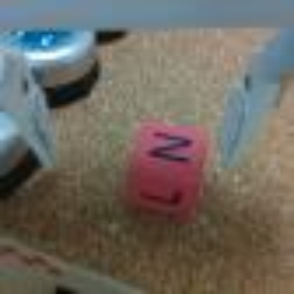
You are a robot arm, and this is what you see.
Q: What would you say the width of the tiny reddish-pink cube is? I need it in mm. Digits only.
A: 31
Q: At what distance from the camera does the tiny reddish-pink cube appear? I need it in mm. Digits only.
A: 171
